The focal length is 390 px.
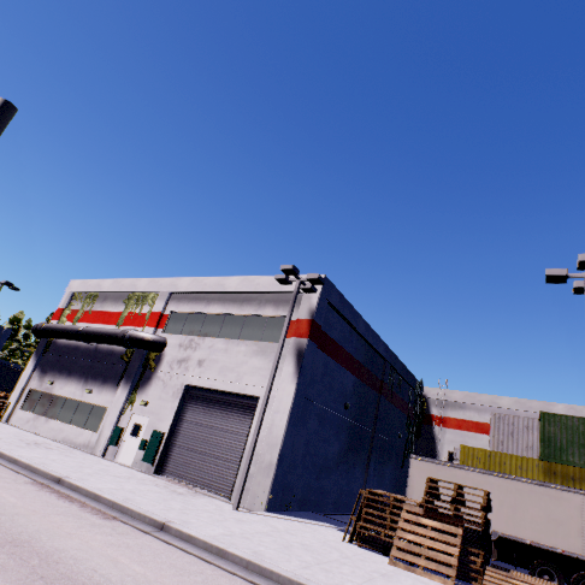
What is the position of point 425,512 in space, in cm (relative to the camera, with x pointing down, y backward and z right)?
(726, -1215, 440)

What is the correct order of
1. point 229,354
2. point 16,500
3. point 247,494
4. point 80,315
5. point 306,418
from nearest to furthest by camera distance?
point 16,500, point 247,494, point 306,418, point 229,354, point 80,315

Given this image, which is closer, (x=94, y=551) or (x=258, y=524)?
(x=94, y=551)

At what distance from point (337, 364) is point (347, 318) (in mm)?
2628

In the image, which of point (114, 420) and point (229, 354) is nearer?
point (229, 354)

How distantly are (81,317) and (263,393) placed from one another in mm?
18016

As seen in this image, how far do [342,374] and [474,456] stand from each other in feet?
31.7

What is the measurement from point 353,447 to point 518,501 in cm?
924

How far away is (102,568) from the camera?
726cm

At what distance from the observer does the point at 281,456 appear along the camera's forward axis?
16444 mm

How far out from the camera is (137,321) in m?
25.9

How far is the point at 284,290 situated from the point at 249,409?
622 centimetres

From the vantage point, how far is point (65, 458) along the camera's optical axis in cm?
1763

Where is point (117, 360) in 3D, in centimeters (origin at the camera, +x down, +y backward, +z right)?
(438, -2513, -1085)

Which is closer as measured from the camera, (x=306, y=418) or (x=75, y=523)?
(x=75, y=523)

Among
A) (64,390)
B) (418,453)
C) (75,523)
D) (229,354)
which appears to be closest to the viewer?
(75,523)

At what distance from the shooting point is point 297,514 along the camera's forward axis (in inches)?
663

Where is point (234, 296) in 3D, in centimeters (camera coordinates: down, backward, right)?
(34, -2250, -325)

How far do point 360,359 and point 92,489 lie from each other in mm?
15739

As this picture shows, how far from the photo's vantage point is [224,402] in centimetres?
1972

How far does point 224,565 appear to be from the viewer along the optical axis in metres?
8.66

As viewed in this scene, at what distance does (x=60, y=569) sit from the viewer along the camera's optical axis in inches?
269

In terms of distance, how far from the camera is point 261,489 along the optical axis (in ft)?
52.5
